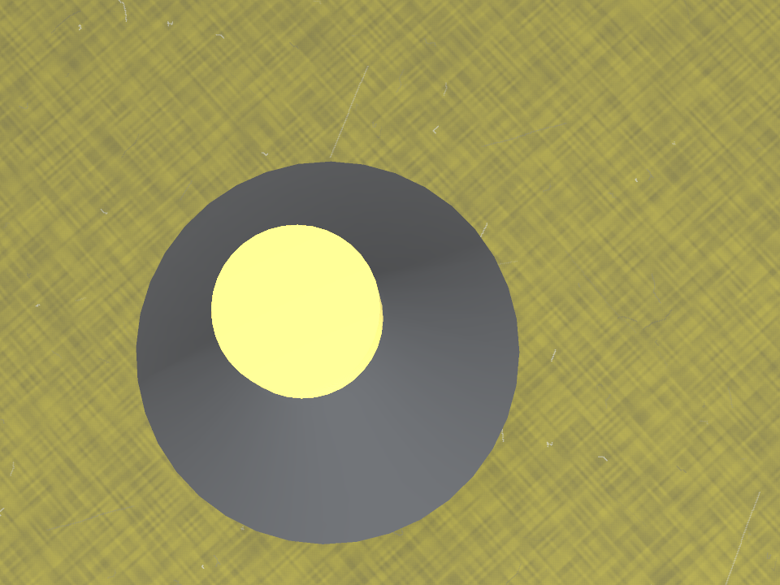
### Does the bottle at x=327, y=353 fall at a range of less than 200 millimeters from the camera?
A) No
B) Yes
A)

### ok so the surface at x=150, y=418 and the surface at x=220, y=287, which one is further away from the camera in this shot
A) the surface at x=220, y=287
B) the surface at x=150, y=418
B)

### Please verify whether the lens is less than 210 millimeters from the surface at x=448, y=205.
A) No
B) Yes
A)

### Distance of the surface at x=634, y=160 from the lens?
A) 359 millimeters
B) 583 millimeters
B)

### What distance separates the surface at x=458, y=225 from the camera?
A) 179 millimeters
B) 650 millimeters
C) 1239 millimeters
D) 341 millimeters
D)

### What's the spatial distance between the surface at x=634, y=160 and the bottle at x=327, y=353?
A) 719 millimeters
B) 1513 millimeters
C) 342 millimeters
C)

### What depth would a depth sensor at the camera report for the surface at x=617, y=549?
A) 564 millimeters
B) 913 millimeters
A)

